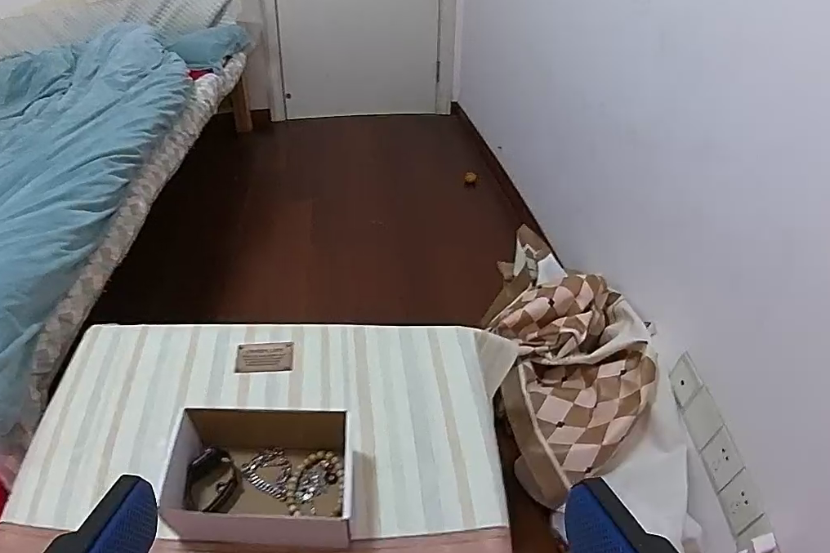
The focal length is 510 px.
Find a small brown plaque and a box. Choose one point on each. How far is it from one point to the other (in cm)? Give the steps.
Small brown plaque: at (252, 355), depth ≈ 65.2 cm
Box: at (256, 522), depth ≈ 42.4 cm
Difference in the image plane ≈ 15.0 cm
Depth difference = 65.2 - 42.4 = 22.8 cm
Straight-line distance = √(difference in the image plane² + depth difference²) = √(15.0² + 22.8²) = 27.3 cm
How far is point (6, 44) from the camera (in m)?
1.765
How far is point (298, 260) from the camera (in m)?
1.559
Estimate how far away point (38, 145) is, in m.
0.993
